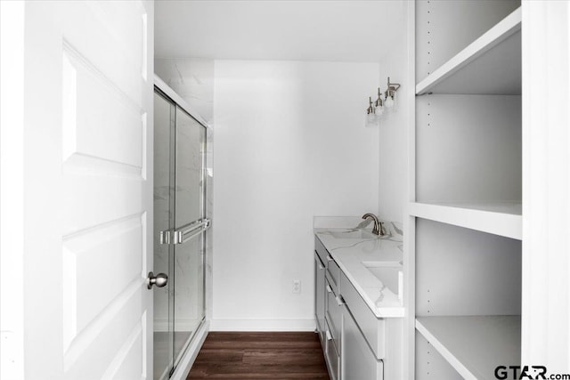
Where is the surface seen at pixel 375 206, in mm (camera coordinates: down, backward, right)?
(148, -3215, 832)

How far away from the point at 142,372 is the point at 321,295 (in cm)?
179

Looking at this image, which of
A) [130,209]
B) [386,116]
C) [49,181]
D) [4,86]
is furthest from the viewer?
[386,116]

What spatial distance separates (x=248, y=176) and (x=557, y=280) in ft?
9.12

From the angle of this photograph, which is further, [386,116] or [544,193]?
[386,116]

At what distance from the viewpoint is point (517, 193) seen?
1.08 meters

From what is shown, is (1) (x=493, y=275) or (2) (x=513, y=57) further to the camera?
(1) (x=493, y=275)

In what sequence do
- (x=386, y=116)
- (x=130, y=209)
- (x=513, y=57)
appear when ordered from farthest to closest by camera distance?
(x=386, y=116)
(x=130, y=209)
(x=513, y=57)

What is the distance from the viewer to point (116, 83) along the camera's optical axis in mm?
882

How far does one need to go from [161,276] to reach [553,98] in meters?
1.09

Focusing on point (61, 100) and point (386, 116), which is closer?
point (61, 100)

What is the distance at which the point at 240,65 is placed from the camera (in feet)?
10.3

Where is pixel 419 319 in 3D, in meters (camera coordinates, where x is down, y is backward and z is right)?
(0.40, -1.07, 0.41)

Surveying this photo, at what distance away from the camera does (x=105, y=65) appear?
0.81 metres

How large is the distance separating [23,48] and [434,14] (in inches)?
43.2

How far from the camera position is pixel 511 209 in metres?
0.75

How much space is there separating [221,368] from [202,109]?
2.12 meters

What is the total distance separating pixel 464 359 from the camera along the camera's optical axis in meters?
0.82

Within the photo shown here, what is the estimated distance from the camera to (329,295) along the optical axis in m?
2.33

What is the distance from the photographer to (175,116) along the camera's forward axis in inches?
87.0

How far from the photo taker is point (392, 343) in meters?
1.16

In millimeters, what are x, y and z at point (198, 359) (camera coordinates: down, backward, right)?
(1265, -2609, -649)

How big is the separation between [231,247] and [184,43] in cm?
178
